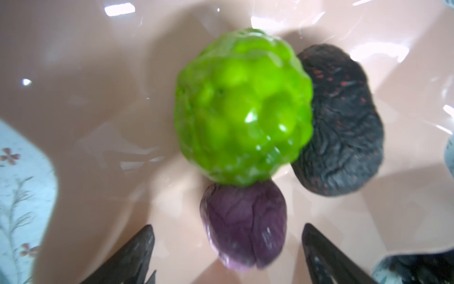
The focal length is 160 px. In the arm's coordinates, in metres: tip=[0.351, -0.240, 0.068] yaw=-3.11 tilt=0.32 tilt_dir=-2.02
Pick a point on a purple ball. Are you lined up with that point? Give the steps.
Purple ball: pixel (245, 241)
Spot straight below the gripper: (225, 234)
Offset right in the picture: about 0.008 m
Offset up in the picture: about 0.007 m, ignoring height (the point only appears below the landing spot because of the viewpoint)
Picture right, in the arm's axes = (cos(yaw), sin(yaw)) = (cos(-3.11), sin(-3.11)) = (-1.000, -0.032)
Picture up, in the arm's axes = (-sin(yaw), cos(yaw)) = (0.032, -1.000)
Move = offset right * picture right + offset up * picture up = 0.008 * (-1.000, -0.032) + 0.007 * (0.032, -1.000) = (-0.008, -0.007) m
New position = tip + move = (0.351, -0.240) + (-0.008, -0.007) = (0.343, -0.247) m
Length of the move = sqrt((-0.008)^2 + (-0.007)^2) = 0.011 m
Lined up (within 0.02 m)? 0.011 < 0.02, so yes
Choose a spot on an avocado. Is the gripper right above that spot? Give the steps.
Avocado: pixel (344, 123)
Spot straight below the gripper: (225, 234)
Offset right in the picture: about 0.061 m
Offset up in the picture: about 0.061 m
Picture right, in the arm's axes = (cos(yaw), sin(yaw)) = (cos(-3.11), sin(-3.11)) = (-1.000, -0.032)
Picture up, in the arm's axes = (-sin(yaw), cos(yaw)) = (0.032, -1.000)
Move = offset right * picture right + offset up * picture up = 0.061 * (-1.000, -0.032) + 0.061 * (0.032, -1.000) = (-0.059, -0.063) m
New position = tip + move = (0.351, -0.240) + (-0.059, -0.063) = (0.292, -0.303) m
Length of the move = sqrt((-0.059)^2 + (-0.063)^2) = 0.086 m
Lined up (within 0.02 m)? 0.086 >= 0.02, so no
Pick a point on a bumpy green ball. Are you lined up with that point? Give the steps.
Bumpy green ball: pixel (243, 108)
Spot straight below the gripper: (225, 234)
Offset right in the picture: about 0.002 m
Offset up in the picture: about 0.068 m
Picture right, in the arm's axes = (cos(yaw), sin(yaw)) = (cos(-3.11), sin(-3.11)) = (-1.000, -0.032)
Picture up, in the arm's axes = (-sin(yaw), cos(yaw)) = (0.032, -1.000)
Move = offset right * picture right + offset up * picture up = 0.002 * (-1.000, -0.032) + 0.068 * (0.032, -1.000) = (0.000, -0.068) m
New position = tip + move = (0.351, -0.240) + (0.000, -0.068) = (0.351, -0.308) m
Length of the move = sqrt(0.000^2 + (-0.068)^2) = 0.068 m
Lined up (within 0.02 m)? 0.068 >= 0.02, so no
